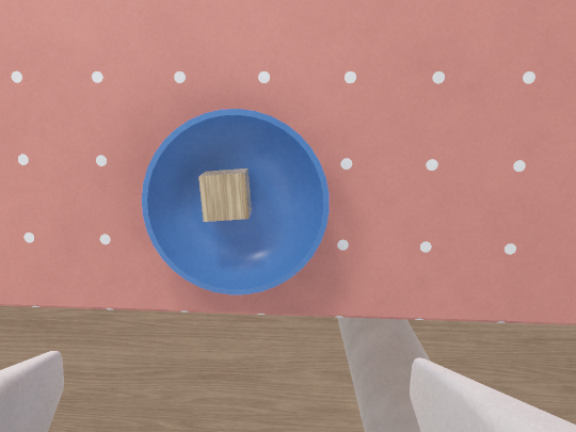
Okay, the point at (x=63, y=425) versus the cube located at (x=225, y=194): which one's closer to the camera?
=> The cube located at (x=225, y=194)
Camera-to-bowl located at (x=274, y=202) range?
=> About 11.9 in
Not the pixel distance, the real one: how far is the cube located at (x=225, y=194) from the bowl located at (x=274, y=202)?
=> About 1.3 in
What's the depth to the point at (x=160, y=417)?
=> About 44.2 in
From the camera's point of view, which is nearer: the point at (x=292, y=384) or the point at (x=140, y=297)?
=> The point at (x=140, y=297)
